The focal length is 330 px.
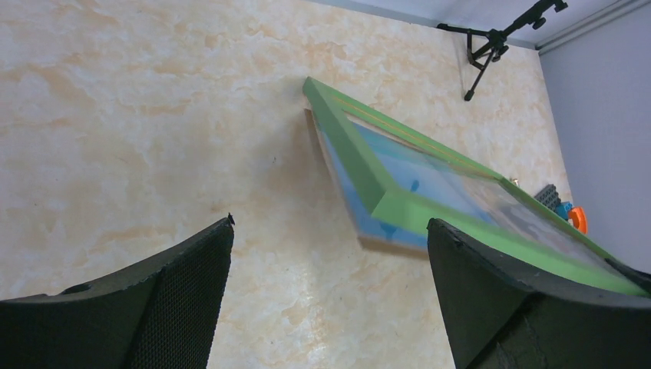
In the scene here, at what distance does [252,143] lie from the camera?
0.440m

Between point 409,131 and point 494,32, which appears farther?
point 494,32

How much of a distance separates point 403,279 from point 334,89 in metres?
0.312

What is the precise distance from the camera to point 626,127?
2.546 feet

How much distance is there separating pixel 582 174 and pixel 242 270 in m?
0.904

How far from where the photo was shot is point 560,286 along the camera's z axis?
7.5 centimetres

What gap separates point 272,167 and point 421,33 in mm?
425

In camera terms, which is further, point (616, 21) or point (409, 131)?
point (616, 21)

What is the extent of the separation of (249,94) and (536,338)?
1.437 feet

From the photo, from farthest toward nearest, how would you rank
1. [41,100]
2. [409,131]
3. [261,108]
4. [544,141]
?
1. [544,141]
2. [409,131]
3. [261,108]
4. [41,100]

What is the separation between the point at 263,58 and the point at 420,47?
33.0 centimetres

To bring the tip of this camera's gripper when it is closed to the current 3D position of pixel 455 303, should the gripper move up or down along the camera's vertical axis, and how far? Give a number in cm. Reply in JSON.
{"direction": "down", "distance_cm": 2.2}

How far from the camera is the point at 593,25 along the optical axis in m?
0.796

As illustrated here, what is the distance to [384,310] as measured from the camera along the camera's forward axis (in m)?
0.499

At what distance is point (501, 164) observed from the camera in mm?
706

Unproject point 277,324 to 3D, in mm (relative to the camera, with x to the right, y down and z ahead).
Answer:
(-68, 176, 418)

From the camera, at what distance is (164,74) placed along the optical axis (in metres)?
0.399

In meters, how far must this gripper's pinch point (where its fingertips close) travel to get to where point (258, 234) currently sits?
0.294

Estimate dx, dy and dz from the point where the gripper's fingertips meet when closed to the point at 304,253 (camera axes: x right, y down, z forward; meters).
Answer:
(-0.036, 0.074, 0.301)

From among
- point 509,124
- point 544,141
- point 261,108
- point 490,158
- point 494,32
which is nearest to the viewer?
point 261,108

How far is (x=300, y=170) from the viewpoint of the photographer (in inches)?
18.44

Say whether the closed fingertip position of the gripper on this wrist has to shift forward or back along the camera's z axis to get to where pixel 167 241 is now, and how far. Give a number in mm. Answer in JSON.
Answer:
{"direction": "forward", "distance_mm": 223}

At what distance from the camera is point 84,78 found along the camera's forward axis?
1.173 ft

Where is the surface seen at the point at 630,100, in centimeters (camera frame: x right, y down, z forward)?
(70.0, -19.6, 76.6)

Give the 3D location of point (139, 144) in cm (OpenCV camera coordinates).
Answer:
(-21.8, -4.5, 37.4)

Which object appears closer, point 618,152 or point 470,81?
point 470,81

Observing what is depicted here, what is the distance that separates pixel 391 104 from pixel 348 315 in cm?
35.2
